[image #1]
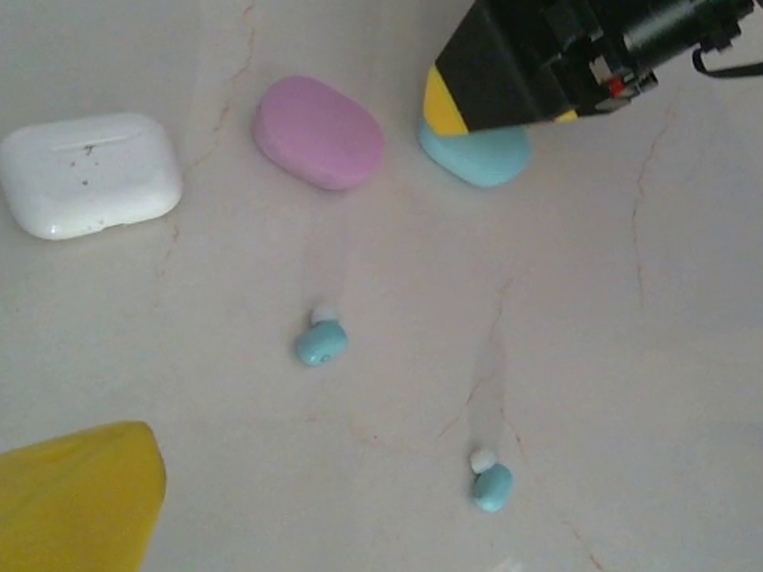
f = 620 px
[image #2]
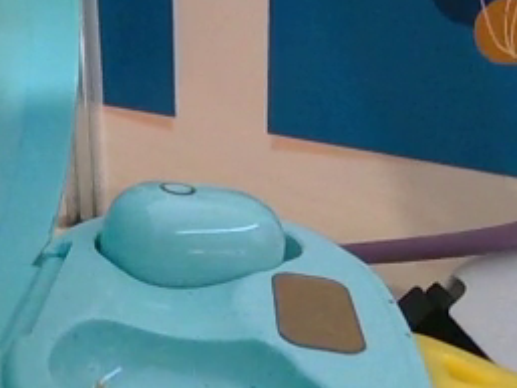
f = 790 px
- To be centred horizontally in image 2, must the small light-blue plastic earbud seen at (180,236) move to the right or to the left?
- right
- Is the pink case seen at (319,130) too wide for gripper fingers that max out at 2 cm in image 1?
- yes
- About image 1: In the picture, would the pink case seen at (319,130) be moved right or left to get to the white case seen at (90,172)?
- left
